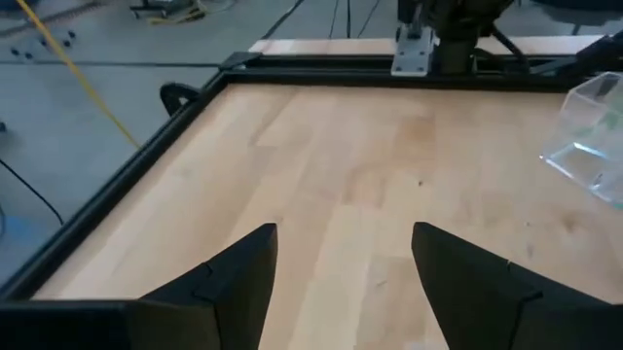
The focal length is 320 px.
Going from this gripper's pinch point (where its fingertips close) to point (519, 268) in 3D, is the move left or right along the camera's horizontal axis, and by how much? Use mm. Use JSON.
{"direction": "right", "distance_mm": 36}

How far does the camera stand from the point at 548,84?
0.41 m

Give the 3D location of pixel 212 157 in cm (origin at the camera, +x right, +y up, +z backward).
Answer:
(-13.1, 2.6, -40.6)

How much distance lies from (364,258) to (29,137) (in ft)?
9.31

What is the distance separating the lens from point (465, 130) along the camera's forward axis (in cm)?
38.0

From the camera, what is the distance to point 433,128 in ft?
1.28

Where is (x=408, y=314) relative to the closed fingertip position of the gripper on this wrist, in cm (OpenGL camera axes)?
(6.2, -8.5, -12.9)

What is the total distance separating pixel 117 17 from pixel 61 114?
2.49 metres

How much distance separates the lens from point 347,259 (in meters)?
0.28

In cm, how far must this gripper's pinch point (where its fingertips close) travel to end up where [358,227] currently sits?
19.6

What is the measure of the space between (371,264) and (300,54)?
41.6cm

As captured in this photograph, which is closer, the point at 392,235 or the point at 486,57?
the point at 392,235

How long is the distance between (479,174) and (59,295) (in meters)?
0.43

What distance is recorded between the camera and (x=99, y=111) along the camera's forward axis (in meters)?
2.34

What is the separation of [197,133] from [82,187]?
168.8 cm

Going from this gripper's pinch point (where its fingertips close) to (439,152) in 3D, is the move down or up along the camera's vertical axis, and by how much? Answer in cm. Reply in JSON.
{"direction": "up", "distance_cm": 4.9}

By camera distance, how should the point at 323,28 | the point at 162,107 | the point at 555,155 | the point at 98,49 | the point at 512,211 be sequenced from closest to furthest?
1. the point at 512,211
2. the point at 555,155
3. the point at 162,107
4. the point at 323,28
5. the point at 98,49

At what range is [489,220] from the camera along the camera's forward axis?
288 millimetres

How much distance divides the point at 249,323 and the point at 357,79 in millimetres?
451

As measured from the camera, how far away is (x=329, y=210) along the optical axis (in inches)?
12.63

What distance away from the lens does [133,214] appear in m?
0.35

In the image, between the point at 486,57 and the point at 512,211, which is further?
the point at 486,57

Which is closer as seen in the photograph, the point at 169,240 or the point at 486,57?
the point at 169,240

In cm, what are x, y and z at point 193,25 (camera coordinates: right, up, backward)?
(-134.5, 169.8, -348.2)

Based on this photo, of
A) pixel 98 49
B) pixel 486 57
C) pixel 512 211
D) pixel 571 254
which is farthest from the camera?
pixel 98 49

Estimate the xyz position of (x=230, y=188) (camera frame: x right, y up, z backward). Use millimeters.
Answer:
(-97, -12, -363)

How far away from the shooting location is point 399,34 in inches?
21.89
